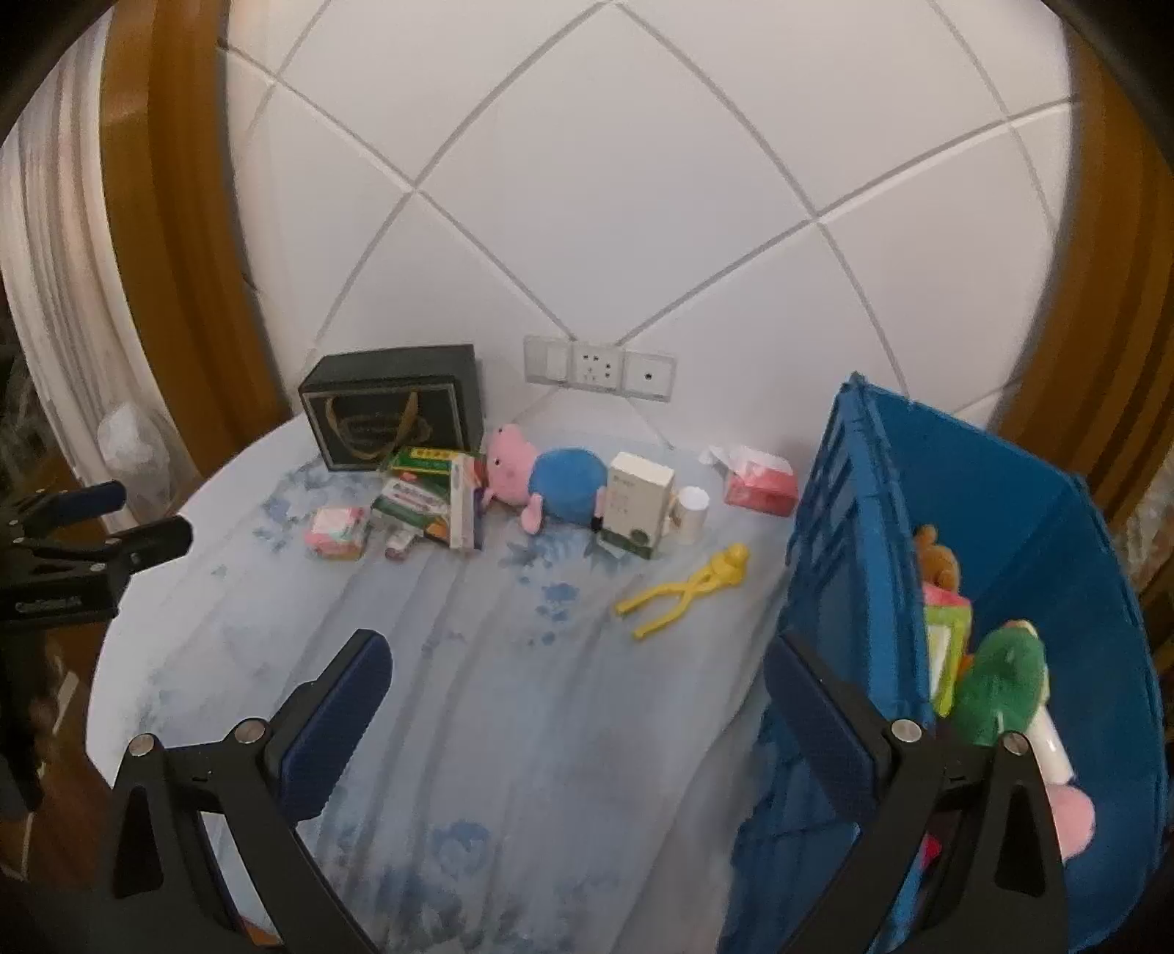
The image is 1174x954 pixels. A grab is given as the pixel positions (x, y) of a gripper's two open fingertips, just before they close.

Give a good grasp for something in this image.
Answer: [[605, 478], [674, 495]]

